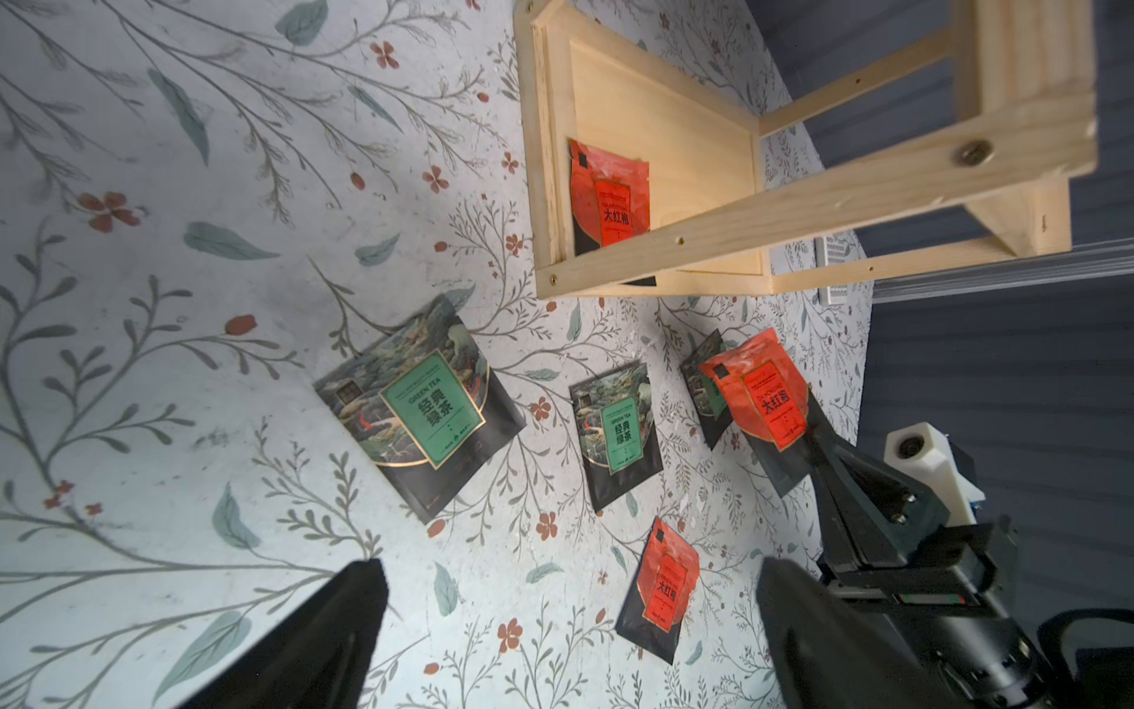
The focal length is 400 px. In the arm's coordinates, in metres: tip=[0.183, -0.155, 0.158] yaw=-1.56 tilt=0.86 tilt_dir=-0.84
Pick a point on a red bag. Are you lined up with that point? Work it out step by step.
Red bag: at (753, 373)
Where the gripper would land if lowered vertically: (383, 473)
Gap right in the picture ≈ 0.200 m
Gap up in the picture ≈ 0.047 m
Picture right, in the arm's axes = (cos(yaw), sin(yaw)) = (cos(-1.56), sin(-1.56)) = (0.011, -1.000)
Picture up, in the arm's axes = (-sin(yaw), cos(yaw)) = (1.000, 0.011)
Move = gap right × picture right + gap up × picture up = 0.200 × (0.011, -1.000) + 0.047 × (1.000, 0.011) = (0.049, -0.199) m
Target = tip + move = (0.183, -0.155) + (0.049, -0.199) = (0.232, -0.354) m
Distance to move = √(0.049² + (-0.199)²) = 0.205 m
Lined up (within 0.02 m)? 0.205 ≥ 0.02, so no
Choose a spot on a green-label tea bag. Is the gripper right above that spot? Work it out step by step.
Green-label tea bag: at (620, 415)
Where the gripper would land if lowered vertically: (383, 473)
Gap right in the picture ≈ 0.169 m
Gap up in the picture ≈ 0.018 m
Picture right, in the arm's axes = (cos(yaw), sin(yaw)) = (cos(-1.56), sin(-1.56)) = (0.011, -1.000)
Picture up, in the arm's axes = (-sin(yaw), cos(yaw)) = (1.000, 0.011)
Move = gap right × picture right + gap up × picture up = 0.169 × (0.011, -1.000) + 0.018 × (1.000, 0.011) = (0.020, -0.169) m
Target = tip + move = (0.183, -0.155) + (0.020, -0.169) = (0.203, -0.324) m
Distance to move = √(0.020² + (-0.169)²) = 0.170 m
Lined up (within 0.02 m)? 0.170 ≥ 0.02, so no
